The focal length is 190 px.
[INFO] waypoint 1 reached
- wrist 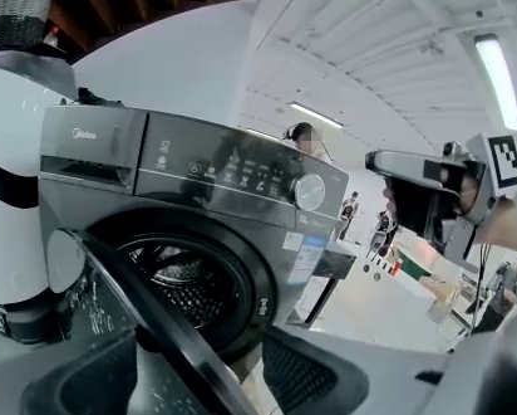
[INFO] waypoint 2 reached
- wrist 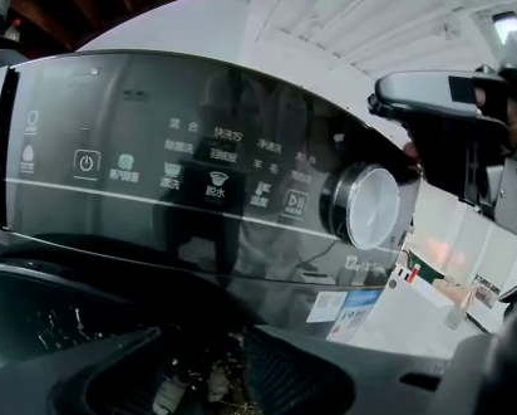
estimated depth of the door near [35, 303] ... 6 cm.
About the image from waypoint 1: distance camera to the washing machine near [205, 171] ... 29 cm.
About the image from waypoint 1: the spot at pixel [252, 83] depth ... 356 cm.
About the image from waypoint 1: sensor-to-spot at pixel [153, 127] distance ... 26 cm.
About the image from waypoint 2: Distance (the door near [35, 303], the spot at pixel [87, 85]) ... 16 cm.
